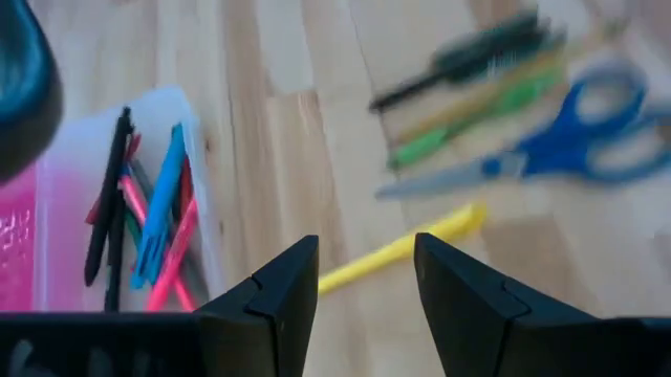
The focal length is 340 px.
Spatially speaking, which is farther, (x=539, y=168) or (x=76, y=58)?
(x=76, y=58)

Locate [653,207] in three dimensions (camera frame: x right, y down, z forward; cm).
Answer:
(19.0, 1.0, 20.2)

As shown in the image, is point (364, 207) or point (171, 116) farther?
point (171, 116)

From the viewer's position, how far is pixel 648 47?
0.23 meters

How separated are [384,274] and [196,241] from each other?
0.462ft

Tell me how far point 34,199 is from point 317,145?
274mm

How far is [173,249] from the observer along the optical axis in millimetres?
242

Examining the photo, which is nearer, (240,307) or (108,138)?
(240,307)

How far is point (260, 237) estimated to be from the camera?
254mm

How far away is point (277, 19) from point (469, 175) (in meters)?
0.23

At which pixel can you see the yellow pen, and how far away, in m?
(404, 248), 0.224 m

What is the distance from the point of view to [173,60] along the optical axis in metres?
0.34

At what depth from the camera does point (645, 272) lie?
0.632 ft

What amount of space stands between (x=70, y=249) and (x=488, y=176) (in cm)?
32.2

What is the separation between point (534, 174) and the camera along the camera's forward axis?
224mm

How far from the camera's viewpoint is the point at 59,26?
0.40 m

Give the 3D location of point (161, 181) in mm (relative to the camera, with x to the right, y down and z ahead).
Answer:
(-135, -8, 260)

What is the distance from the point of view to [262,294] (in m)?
0.07
